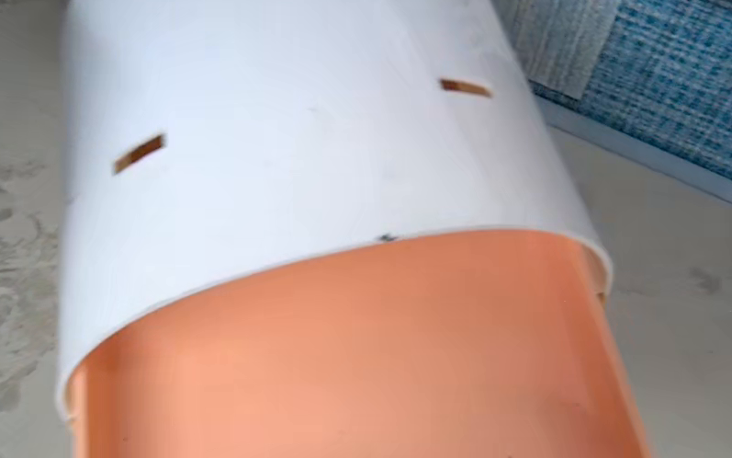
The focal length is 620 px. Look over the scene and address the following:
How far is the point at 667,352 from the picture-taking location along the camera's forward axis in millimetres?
429

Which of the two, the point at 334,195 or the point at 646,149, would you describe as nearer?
the point at 334,195

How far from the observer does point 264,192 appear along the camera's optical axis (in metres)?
0.192

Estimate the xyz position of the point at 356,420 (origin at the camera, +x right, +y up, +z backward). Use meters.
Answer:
(-0.003, -0.069, -0.232)

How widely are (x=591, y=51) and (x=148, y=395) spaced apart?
426mm

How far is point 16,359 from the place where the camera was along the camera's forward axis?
435 millimetres

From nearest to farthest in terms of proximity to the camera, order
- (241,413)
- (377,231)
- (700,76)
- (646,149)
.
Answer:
(377,231), (241,413), (700,76), (646,149)

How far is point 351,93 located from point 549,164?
3.12 inches

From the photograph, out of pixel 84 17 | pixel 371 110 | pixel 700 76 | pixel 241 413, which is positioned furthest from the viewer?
pixel 700 76

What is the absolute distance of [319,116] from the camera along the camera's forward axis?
20.6 centimetres

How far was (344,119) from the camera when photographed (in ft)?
0.674

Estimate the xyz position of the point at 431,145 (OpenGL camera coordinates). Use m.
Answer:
(0.021, 0.025, -0.205)

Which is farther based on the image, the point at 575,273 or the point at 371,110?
the point at 575,273

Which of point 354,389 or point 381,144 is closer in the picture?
point 381,144

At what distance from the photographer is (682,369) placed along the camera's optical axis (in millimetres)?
423

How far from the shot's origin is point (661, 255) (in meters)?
0.466

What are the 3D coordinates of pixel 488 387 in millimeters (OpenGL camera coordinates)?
(48, -58, -236)

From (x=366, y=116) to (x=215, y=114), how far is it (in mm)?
50

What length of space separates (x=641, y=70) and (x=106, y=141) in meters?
0.420

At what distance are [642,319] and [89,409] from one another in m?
0.375

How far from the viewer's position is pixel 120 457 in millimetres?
219

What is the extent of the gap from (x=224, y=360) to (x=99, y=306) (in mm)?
60

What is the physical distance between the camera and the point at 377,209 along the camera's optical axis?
7.41 inches
